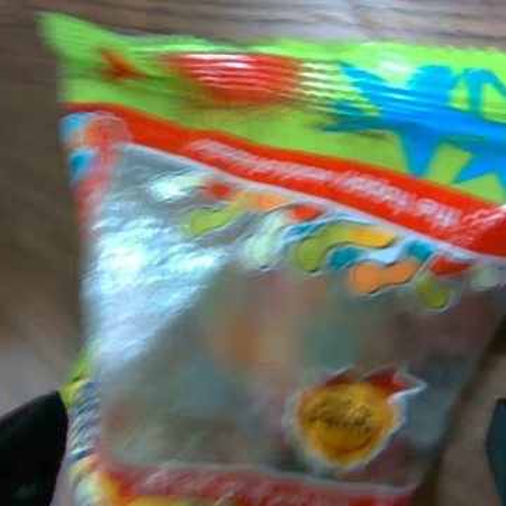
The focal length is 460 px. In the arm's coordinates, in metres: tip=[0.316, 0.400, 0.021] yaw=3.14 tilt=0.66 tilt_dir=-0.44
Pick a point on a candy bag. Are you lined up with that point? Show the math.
Candy bag: at (329, 187)
Where the gripper would land if lowered vertically: (283, 413)
Offset right in the picture ≈ 0.011 m
Offset up in the picture ≈ 0.047 m
Picture right, in the arm's axes = (cos(yaw), sin(yaw)) = (cos(3.14), sin(3.14)) = (-1.000, 0.002)
Picture up, in the arm's axes = (-sin(yaw), cos(yaw)) = (-0.002, -1.000)
Move = offset right * picture right + offset up * picture up = 0.011 * (-1.000, 0.002) + 0.047 * (-0.002, -1.000) = (-0.011, -0.047) m
Target = tip + move = (0.316, 0.400) + (-0.011, -0.047) = (0.305, 0.353) m
Length of the move = sqrt((-0.011)^2 + (-0.047)^2) = 0.048 m
Lined up (within 0.02 m)? 0.048 >= 0.02, so no
